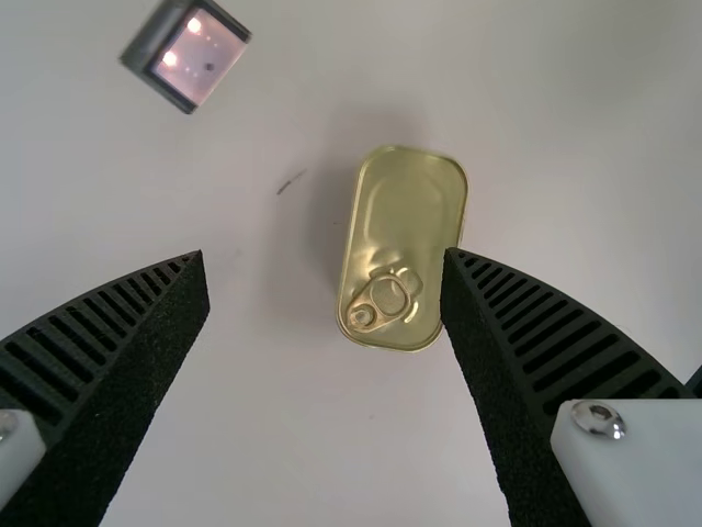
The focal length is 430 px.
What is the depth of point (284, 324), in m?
0.271
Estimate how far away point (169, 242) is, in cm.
26.3
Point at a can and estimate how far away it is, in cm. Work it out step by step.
Pixel: (410, 198)
Edge pixels: (385, 346), (419, 150)
Apparent span = √((419 − 385)² + (346 − 150)²) = 199 px
Actual span ≈ 10.0 cm
Distance = focal length × actual span ÷ apparent span = 430 × 10.0 ÷ 199 = 21.6 cm
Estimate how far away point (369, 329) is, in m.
0.216
